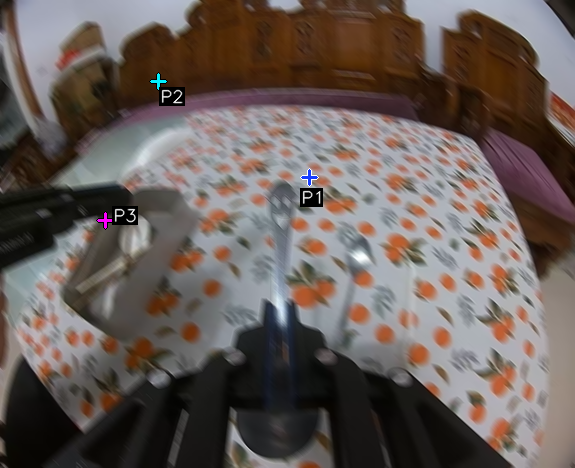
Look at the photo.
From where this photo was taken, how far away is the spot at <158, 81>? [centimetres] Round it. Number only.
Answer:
128
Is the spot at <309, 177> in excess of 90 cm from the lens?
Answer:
No.
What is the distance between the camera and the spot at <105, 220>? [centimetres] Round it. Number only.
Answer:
28
